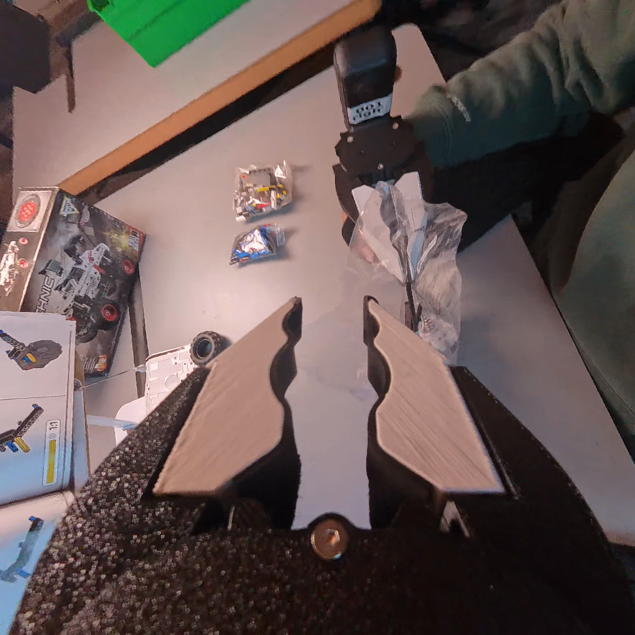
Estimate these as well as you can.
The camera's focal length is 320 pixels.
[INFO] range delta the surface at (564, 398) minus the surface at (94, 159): -11.7 in
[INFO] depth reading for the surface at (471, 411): 3.0 in
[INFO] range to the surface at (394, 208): 9.9 in
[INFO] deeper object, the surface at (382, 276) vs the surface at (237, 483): the surface at (382, 276)
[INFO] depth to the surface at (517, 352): 13.8 in
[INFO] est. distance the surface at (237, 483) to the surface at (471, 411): 2.3 in
